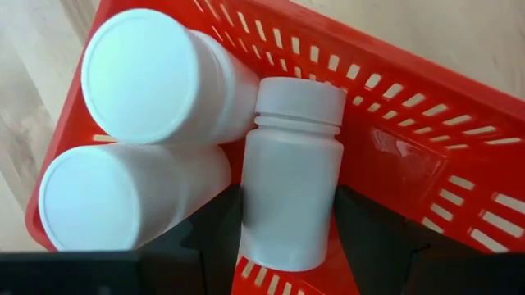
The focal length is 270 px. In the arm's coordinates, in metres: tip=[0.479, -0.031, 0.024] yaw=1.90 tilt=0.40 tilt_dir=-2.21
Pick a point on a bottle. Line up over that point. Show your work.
Bottle: pixel (294, 151)
Spot straight below the gripper: (289, 196)
Offset right in the image ≈ 0.003 m
Offset up in the image ≈ 0.019 m
Image right, in the arm's axes = (cos(yaw), sin(yaw)) = (cos(1.90), sin(1.90)) = (-0.323, 0.946)
Image up, in the arm's axes = (-sin(yaw), cos(yaw)) = (-0.946, -0.323)
Move = offset right * image right + offset up * image up = 0.003 * (-0.323, 0.946) + 0.019 * (-0.946, -0.323) = (-0.019, -0.003) m
Target = tip + move = (0.479, -0.031) + (-0.019, -0.003) = (0.460, -0.034) m
Length of the move = sqrt((-0.019)^2 + (-0.003)^2) = 0.019 m
Lined up before moving (within 0.02 m)? 0.019 < 0.02, so yes
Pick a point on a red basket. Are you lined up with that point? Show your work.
Red basket: pixel (402, 166)
Spot straight below the gripper: (289, 196)
Offset right in the image ≈ 0.054 m
Offset up in the image ≈ 0.009 m
Image right, in the arm's axes = (cos(yaw), sin(yaw)) = (cos(1.90), sin(1.90)) = (-0.323, 0.946)
Image up, in the arm's axes = (-sin(yaw), cos(yaw)) = (-0.946, -0.323)
Move = offset right * image right + offset up * image up = 0.054 * (-0.323, 0.946) + 0.009 * (-0.946, -0.323) = (-0.026, 0.048) m
Target = tip + move = (0.479, -0.031) + (-0.026, 0.048) = (0.453, 0.017) m
Length of the move = sqrt((-0.026)^2 + 0.048^2) = 0.055 m
Lined up (within 0.02 m)? 0.055 >= 0.02, so no
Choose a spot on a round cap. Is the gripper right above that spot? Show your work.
Round cap: pixel (307, 99)
Spot straight below the gripper: (289, 196)
Offset right in the image ≈ 0.008 m
Offset up in the image ≈ 0.037 m
Image right, in the arm's axes = (cos(yaw), sin(yaw)) = (cos(1.90), sin(1.90)) = (-0.323, 0.946)
Image up, in the arm's axes = (-sin(yaw), cos(yaw)) = (-0.946, -0.323)
Move = offset right * image right + offset up * image up = 0.008 * (-0.323, 0.946) + 0.037 * (-0.946, -0.323) = (-0.038, -0.004) m
Target = tip + move = (0.479, -0.031) + (-0.038, -0.004) = (0.441, -0.035) m
Length of the move = sqrt((-0.038)^2 + (-0.004)^2) = 0.038 m
Lined up (within 0.02 m)? 0.038 >= 0.02, so no
